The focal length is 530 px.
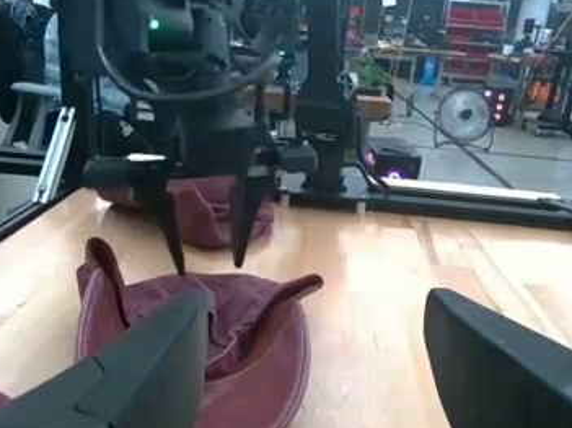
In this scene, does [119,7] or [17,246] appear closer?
[119,7]

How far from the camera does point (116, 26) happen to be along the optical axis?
0.336 m

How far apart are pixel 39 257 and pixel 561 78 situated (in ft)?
15.299

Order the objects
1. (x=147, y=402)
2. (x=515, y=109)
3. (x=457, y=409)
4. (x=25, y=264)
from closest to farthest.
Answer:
(x=147, y=402) → (x=457, y=409) → (x=25, y=264) → (x=515, y=109)

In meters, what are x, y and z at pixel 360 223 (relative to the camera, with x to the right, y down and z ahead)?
(0.099, 0.014, 0.708)

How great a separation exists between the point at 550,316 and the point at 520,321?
0.116 ft

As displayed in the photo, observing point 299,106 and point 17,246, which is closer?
point 17,246

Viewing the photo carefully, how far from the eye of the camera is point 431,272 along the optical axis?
582 mm

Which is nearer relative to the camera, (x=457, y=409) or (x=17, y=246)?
(x=457, y=409)

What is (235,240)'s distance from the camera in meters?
0.449

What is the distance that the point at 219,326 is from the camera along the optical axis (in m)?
0.401

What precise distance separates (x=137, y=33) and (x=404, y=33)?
4.127 m

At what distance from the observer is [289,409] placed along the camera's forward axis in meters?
0.322

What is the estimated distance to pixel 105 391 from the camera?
0.205 ft

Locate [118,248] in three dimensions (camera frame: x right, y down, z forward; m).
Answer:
(-0.185, 0.038, 0.568)

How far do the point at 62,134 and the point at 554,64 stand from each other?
4.450 metres

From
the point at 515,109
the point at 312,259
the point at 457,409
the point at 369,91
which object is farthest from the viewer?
the point at 515,109

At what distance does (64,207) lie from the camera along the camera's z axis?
67.4 cm

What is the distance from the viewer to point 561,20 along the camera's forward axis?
417.0cm

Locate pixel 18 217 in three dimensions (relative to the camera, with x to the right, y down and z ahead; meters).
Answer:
(-0.330, 0.004, 0.631)

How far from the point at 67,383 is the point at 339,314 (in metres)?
0.428

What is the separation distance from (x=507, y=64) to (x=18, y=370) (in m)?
4.504

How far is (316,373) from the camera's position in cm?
39.2
